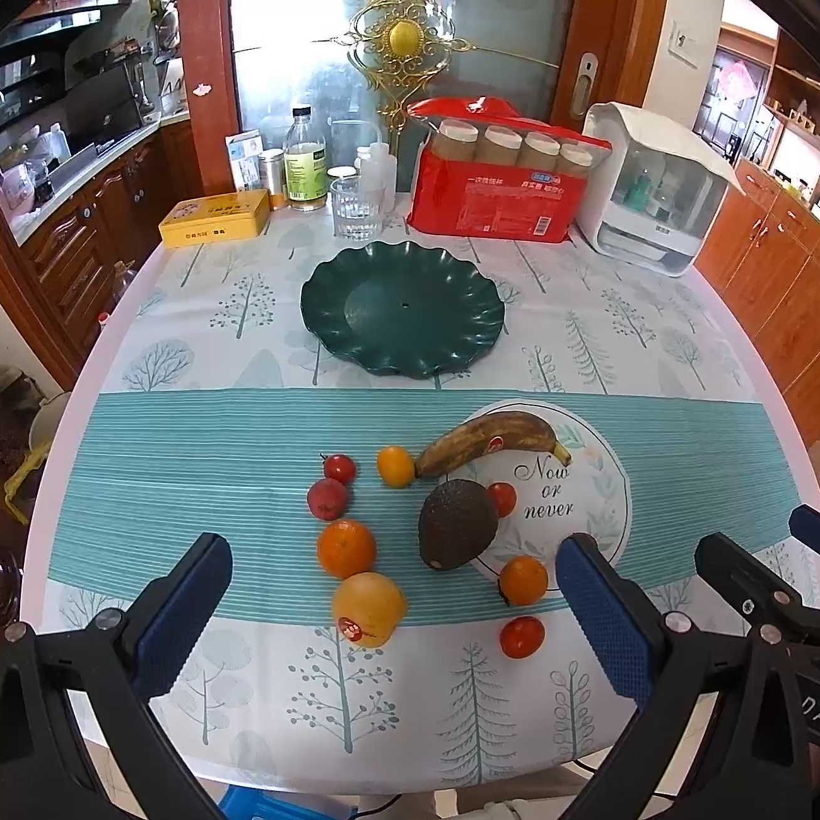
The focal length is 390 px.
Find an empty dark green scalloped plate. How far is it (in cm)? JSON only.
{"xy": [403, 310], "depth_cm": 45.4}
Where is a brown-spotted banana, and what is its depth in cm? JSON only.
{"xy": [489, 439], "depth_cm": 33.6}
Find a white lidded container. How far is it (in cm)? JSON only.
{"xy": [656, 188], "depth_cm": 46.4}
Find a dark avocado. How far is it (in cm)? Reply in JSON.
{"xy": [456, 523], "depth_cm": 26.8}
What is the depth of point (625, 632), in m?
0.067
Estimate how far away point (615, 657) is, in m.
0.069
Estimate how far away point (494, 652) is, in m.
0.264
